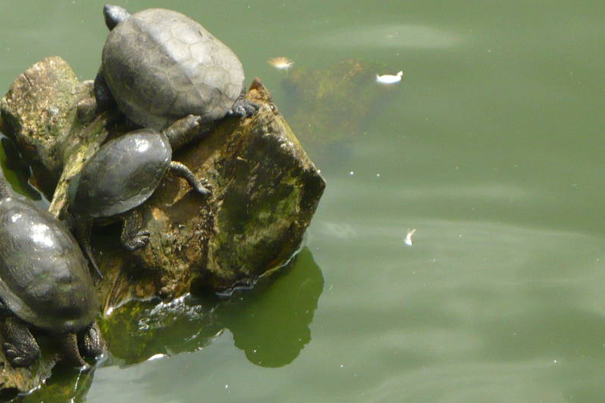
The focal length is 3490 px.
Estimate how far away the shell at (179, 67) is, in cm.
408.0
